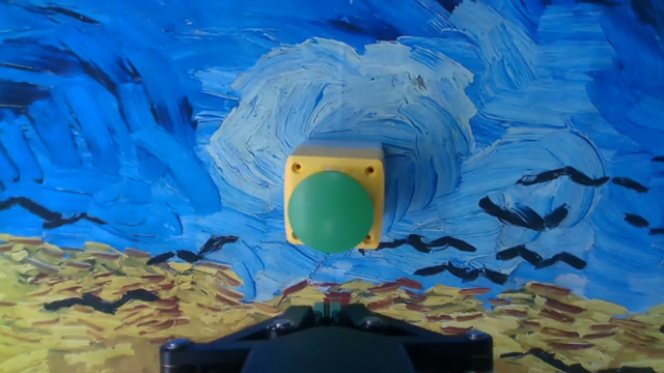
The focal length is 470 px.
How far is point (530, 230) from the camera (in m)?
0.40
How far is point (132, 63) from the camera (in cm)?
39.8
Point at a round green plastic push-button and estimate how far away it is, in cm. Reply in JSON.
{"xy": [330, 206], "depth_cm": 31.9}
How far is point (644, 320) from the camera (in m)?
0.41
